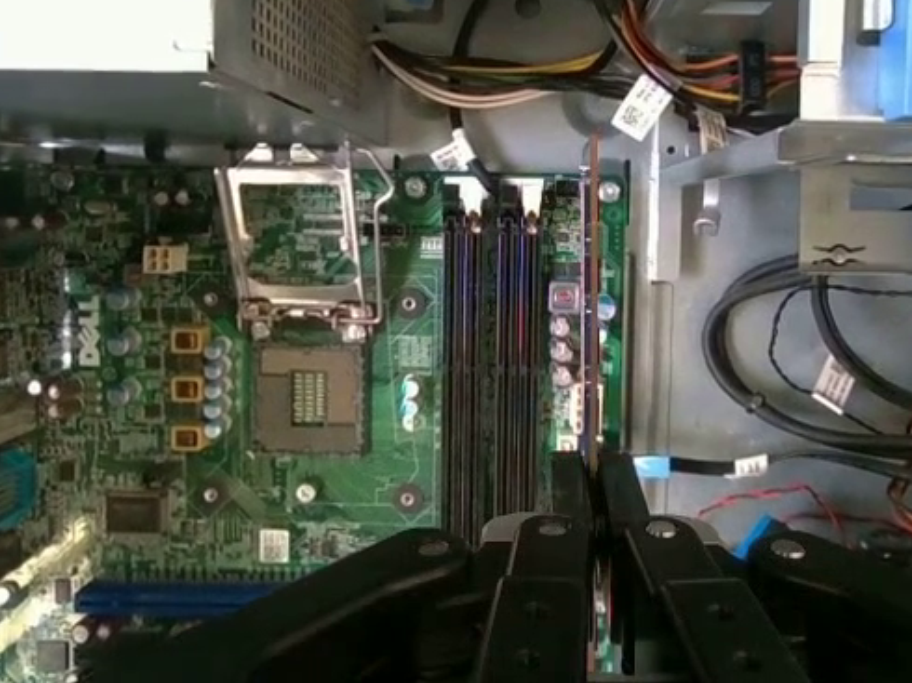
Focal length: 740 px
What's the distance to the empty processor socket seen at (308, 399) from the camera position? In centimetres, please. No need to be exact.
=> Close to 28cm.
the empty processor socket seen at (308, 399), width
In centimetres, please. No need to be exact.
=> Around 4cm across.
